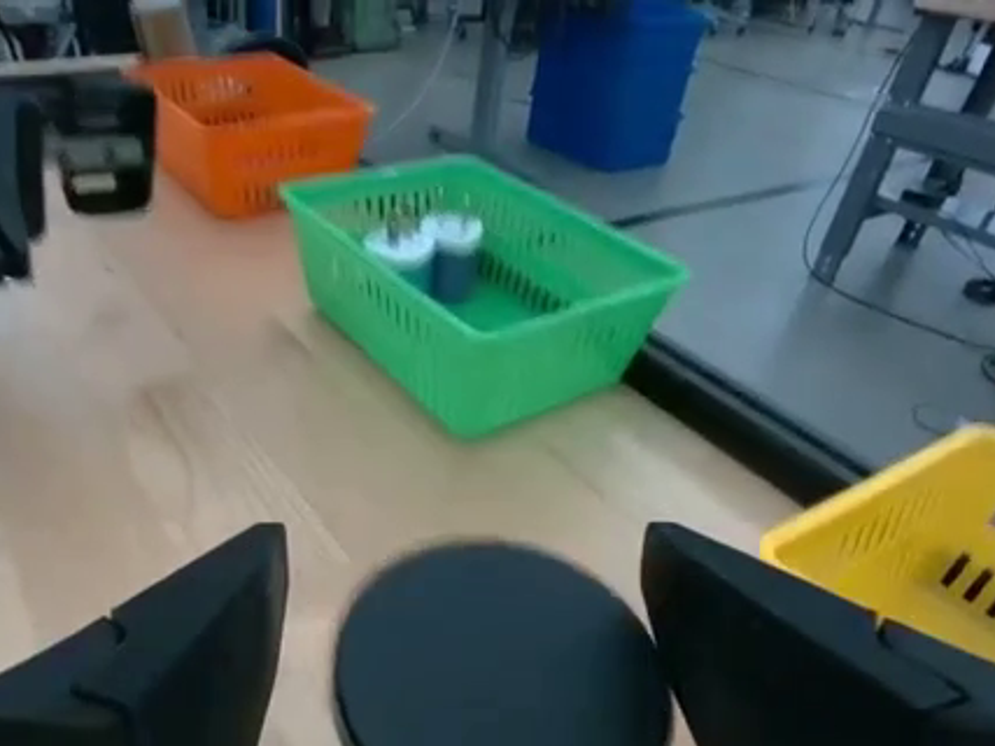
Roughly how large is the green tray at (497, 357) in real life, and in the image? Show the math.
True size ~ 17.1 cm
Opposite edges: (282, 197), (618, 375)
Size in the image = sqrt((618 - 282)**2 + (375 - 197)**2) = 380 px
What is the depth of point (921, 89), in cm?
230.3
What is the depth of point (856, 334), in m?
2.34
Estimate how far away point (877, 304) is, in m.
2.51
